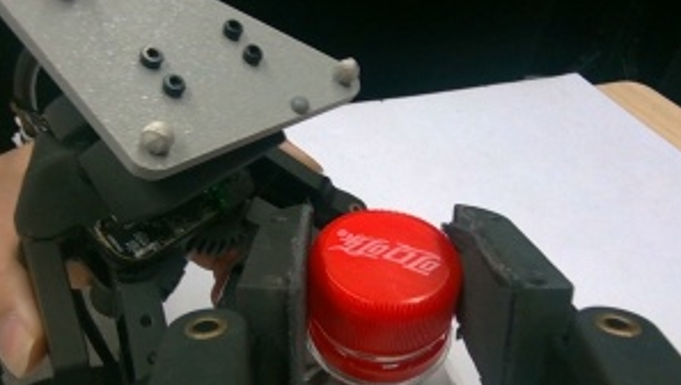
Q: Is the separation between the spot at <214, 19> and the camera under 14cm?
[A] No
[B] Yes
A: [B]
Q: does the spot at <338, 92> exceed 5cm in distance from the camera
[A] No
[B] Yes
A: [B]
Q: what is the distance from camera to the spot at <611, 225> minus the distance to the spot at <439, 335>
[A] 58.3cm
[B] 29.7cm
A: [B]
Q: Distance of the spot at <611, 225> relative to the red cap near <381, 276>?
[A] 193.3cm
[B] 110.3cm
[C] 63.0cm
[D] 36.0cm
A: [D]
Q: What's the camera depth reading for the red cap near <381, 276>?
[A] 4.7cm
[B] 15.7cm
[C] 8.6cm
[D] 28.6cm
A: [C]
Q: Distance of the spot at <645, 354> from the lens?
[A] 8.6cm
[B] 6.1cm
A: [B]
